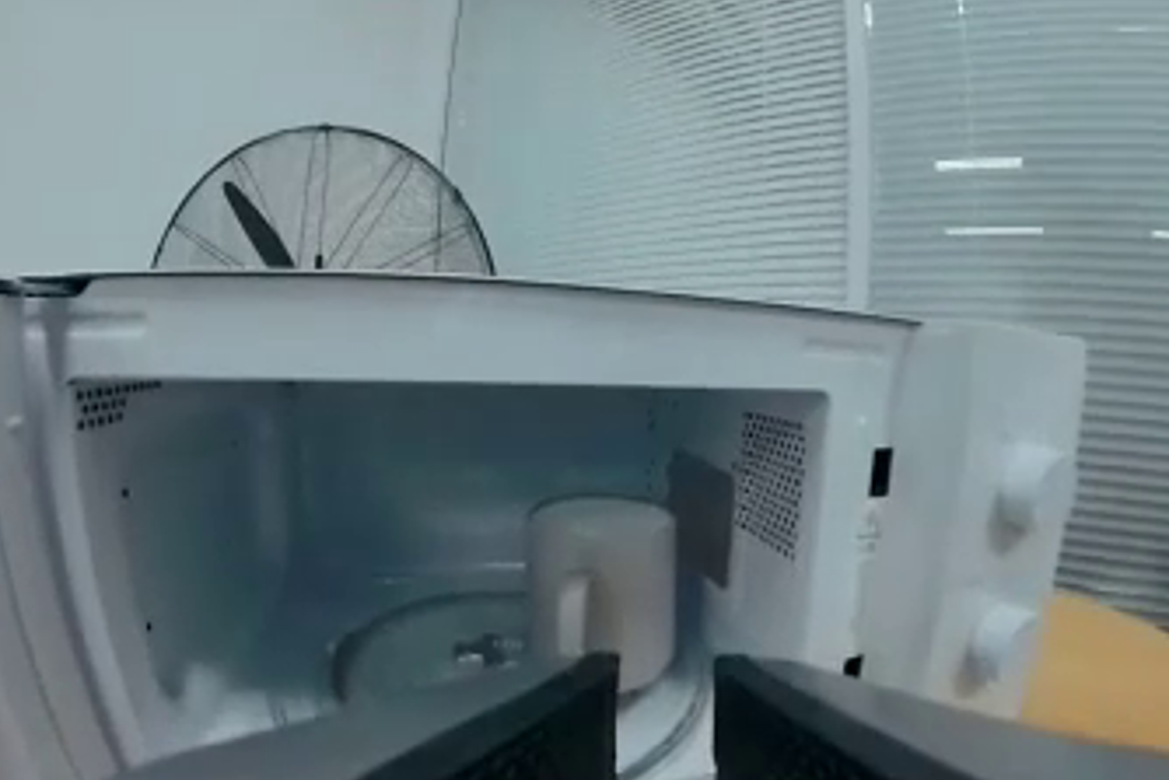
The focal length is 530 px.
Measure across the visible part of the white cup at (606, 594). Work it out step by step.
Real size ≈ 7.3 cm
Opposite edges: (530, 594), (673, 594)
Apparent size = 673 − 530 = 143 px
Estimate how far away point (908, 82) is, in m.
0.694
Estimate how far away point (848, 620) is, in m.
0.229
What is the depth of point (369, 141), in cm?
91.0
